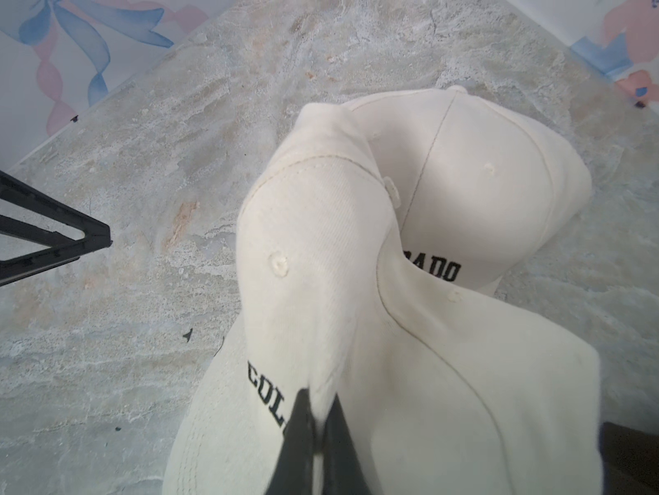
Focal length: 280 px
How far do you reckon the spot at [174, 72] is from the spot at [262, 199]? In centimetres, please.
34.5 centimetres
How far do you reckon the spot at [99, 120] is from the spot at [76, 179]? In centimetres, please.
7.5 centimetres
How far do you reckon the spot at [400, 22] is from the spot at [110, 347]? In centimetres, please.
43.7 centimetres
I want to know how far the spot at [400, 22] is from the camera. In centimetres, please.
30.9 centimetres
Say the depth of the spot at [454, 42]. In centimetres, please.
29.4 centimetres
